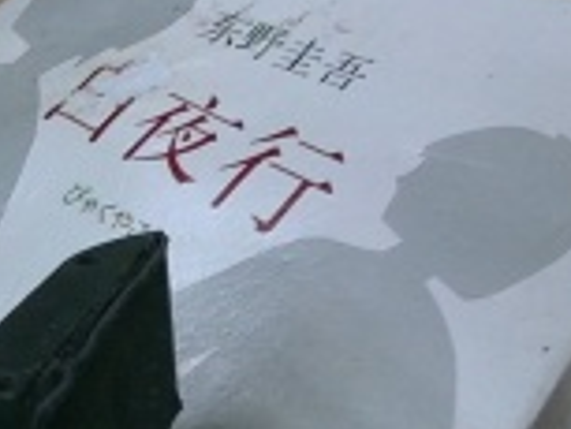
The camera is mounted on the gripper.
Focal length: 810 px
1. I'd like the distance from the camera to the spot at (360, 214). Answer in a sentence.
From the viewpoint of this photo, the spot at (360, 214) is 4.7 inches away.
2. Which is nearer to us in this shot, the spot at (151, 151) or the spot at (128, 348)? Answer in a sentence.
Comparing how far the spot at (151, 151) and the spot at (128, 348) are from the camera, the nearer is the spot at (128, 348).
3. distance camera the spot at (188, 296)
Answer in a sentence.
Along the camera's viewing axis, the spot at (188, 296) is 4.7 inches out.
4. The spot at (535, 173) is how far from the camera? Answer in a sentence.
The spot at (535, 173) is at a depth of 4.6 inches.
